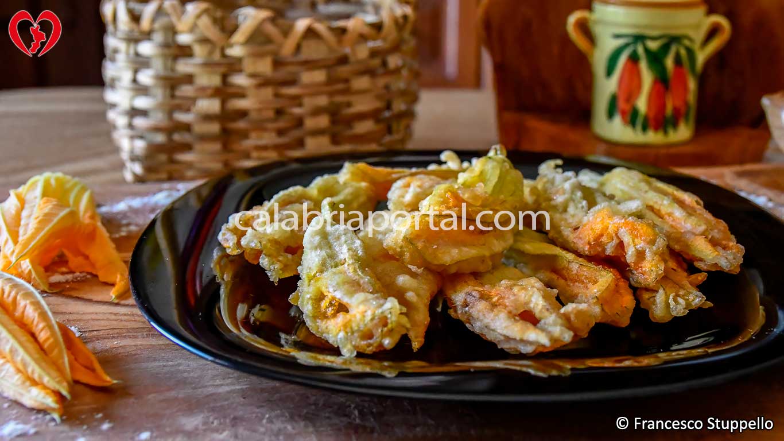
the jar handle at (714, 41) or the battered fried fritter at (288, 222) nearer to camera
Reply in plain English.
The nearer to the camera, of the jar handle at (714, 41) and the battered fried fritter at (288, 222), is the battered fried fritter.
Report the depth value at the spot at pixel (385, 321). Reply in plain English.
Seen from the camera, the spot at pixel (385, 321) lies at a depth of 474 mm.
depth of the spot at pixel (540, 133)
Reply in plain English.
The z-distance from the camera to the spot at pixel (540, 133) is 898 mm.
